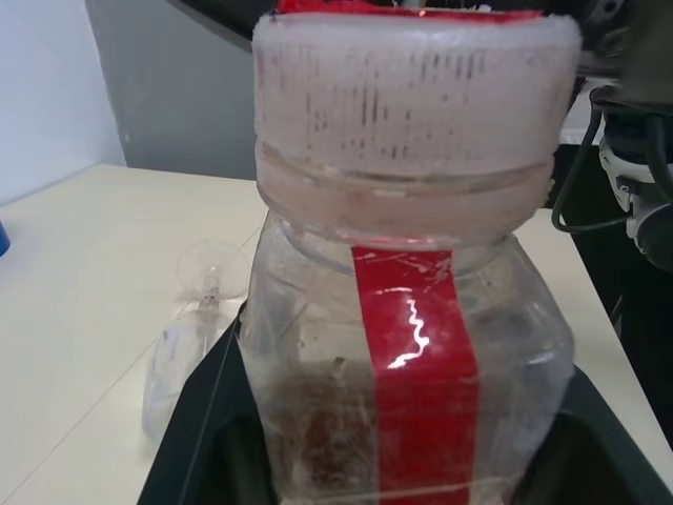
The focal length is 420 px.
Query: Find the distance between pixel (649, 425) and the camera. (Unit: centimeters)
Result: 29.2 centimeters
Query: In three-dimensional space, how far apart are pixel (59, 486) and pixel (649, 425) (centimeters)?
Result: 39.5 centimeters
Query: Report the depth value at pixel (413, 64). (Unit: centimeters)
Result: 6.2 centimeters
Query: Is pixel (106, 160) nearer the camera than pixel (59, 486), or is it the reverse?
Result: pixel (59, 486)
Query: Is distance camera to pixel (63, 486) smaller than 13 centimeters? True or false?
Result: false
